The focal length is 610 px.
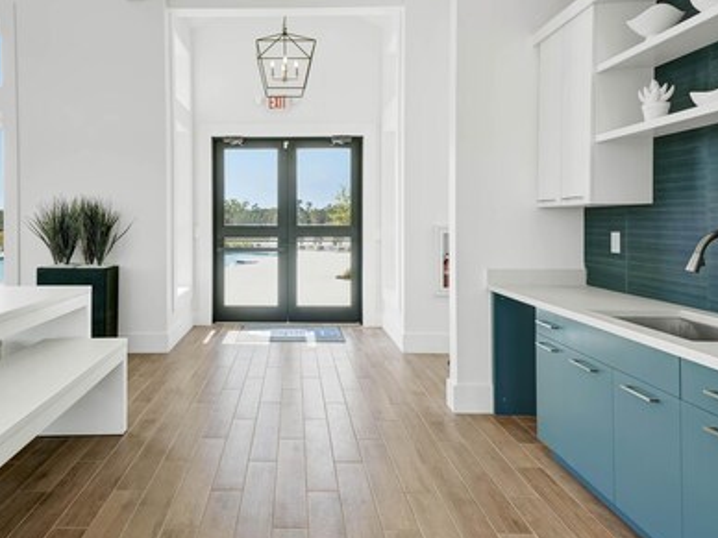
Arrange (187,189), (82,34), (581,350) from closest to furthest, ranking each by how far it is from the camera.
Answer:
(581,350) → (82,34) → (187,189)

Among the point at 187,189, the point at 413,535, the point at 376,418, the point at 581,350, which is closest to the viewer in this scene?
the point at 413,535

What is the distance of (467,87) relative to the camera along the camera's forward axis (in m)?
3.97

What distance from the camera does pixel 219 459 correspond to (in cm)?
314

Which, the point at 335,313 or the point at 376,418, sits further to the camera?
the point at 335,313

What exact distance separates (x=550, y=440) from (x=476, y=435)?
468 mm

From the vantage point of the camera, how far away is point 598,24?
3.24 metres

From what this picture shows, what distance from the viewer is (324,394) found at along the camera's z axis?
435cm

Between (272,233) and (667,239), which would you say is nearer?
(667,239)

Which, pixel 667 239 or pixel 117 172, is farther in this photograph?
pixel 117 172

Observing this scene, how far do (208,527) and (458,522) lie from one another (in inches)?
39.5

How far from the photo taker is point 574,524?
2.66 metres

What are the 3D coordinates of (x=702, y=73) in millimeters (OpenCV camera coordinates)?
(1542, -902, 2965)

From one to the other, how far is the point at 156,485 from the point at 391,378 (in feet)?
7.86

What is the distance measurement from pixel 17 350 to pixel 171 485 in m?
1.26

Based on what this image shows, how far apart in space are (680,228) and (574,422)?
1073 millimetres

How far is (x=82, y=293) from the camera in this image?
345 centimetres

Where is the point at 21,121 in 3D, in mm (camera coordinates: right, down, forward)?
(-3101, -1357, 5224)

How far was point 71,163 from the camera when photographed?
5323 mm

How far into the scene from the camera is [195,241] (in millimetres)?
7018

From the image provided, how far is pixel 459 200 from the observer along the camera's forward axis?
13.1 feet

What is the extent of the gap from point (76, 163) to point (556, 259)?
4123 millimetres

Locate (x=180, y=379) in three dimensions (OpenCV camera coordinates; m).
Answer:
(-1.38, 0.85, 4.64)
